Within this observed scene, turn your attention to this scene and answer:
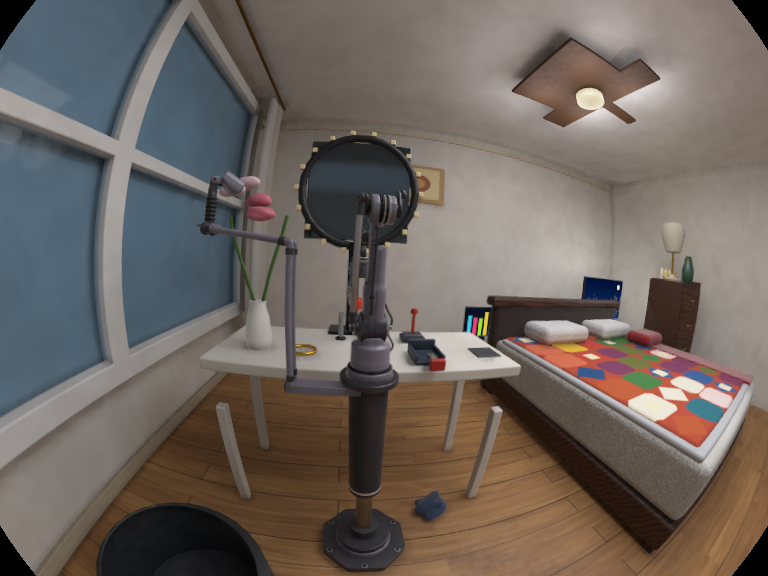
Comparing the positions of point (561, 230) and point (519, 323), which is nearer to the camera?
point (519, 323)

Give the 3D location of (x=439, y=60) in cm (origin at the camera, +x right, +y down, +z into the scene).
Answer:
(47.5, -194.7, 172.5)

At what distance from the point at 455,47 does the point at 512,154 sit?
2.240 meters

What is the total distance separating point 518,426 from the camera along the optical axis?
1794 millimetres

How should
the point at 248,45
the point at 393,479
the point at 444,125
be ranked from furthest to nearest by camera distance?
the point at 444,125 > the point at 248,45 > the point at 393,479

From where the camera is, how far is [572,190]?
3.540 m

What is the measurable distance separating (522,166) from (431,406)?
137.08 inches

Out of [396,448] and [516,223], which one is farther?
[516,223]

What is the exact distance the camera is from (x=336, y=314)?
333.0 cm

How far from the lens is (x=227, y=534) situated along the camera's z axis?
59.8 cm

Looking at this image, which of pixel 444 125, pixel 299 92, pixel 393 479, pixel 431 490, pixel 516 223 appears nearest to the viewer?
pixel 431 490

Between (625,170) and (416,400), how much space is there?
4594mm

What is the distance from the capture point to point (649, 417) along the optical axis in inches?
29.56

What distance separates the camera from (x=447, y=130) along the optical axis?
3.113 meters

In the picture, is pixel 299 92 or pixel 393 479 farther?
pixel 299 92

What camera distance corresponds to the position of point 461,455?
1508 millimetres

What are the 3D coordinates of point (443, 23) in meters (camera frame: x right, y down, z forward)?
(0.427, -1.899, 1.262)

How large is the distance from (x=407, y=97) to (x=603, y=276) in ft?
14.346

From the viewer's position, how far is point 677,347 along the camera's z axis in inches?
68.52

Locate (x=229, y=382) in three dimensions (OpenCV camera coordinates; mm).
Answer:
(-1480, 906, 2212)

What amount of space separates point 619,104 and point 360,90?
2702mm

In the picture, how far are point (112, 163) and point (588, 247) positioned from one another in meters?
5.596

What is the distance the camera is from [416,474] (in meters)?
1.340
